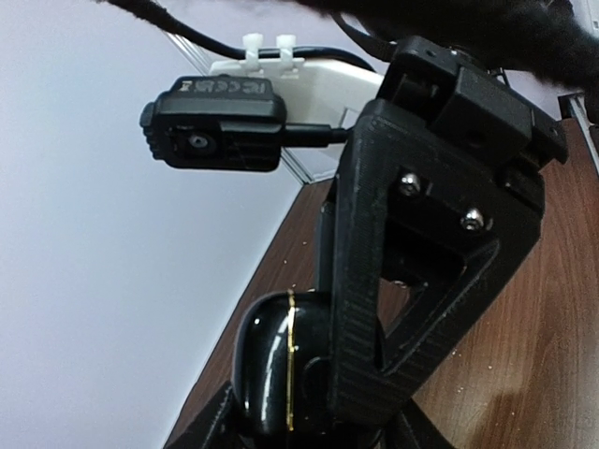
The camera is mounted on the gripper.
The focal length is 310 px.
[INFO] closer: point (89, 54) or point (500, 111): point (500, 111)
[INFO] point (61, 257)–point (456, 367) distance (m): 0.662
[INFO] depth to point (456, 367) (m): 0.312
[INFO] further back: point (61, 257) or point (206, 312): point (206, 312)
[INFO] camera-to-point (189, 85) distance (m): 0.099
